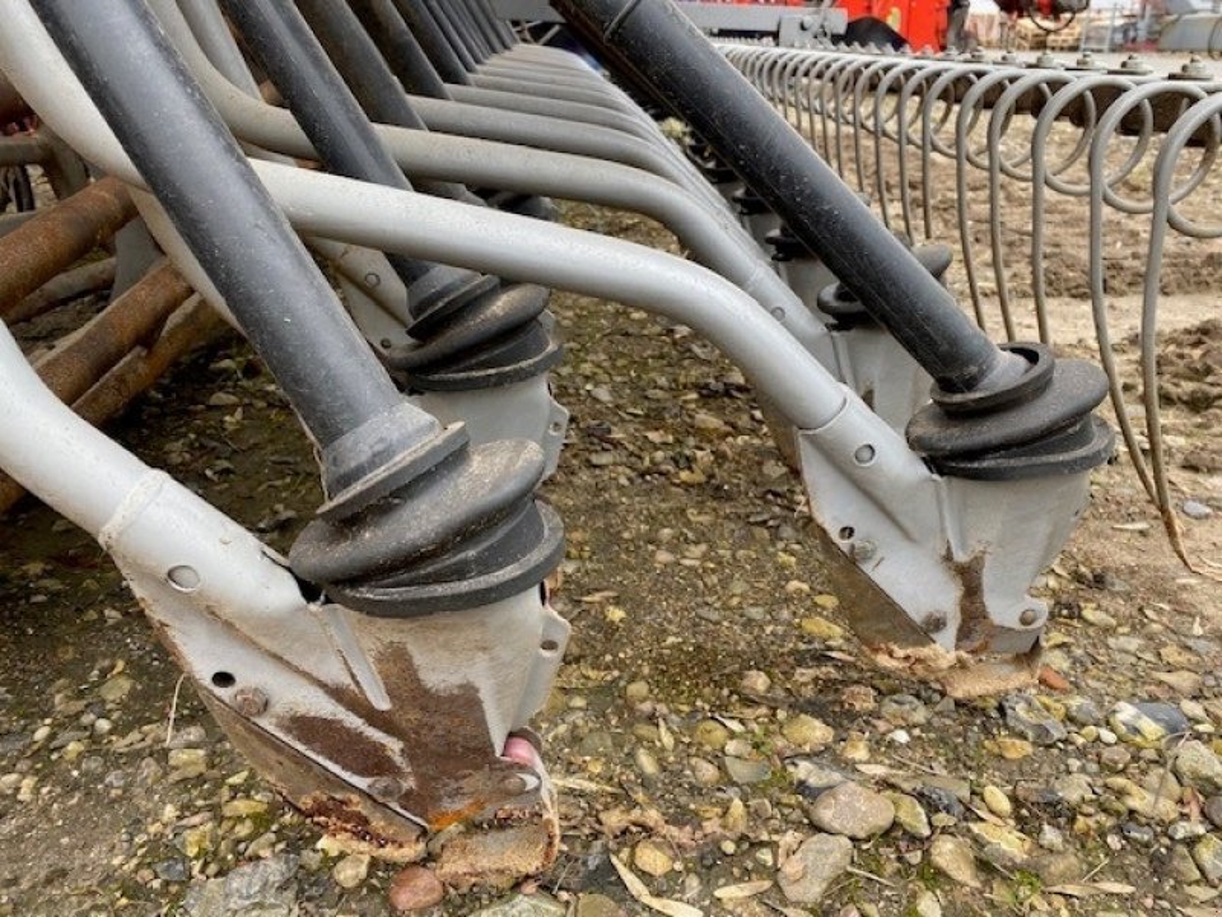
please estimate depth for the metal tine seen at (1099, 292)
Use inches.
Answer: Around 46.7 inches.
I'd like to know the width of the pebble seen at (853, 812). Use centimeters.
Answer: Around 3.5 centimeters.
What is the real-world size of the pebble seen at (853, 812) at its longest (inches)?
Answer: Around 2.3 inches.
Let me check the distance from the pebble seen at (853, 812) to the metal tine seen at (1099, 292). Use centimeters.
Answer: Around 45.3 centimeters.
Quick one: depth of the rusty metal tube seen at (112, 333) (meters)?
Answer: Around 1.343 meters.
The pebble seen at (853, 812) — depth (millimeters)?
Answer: Around 1019 millimeters.
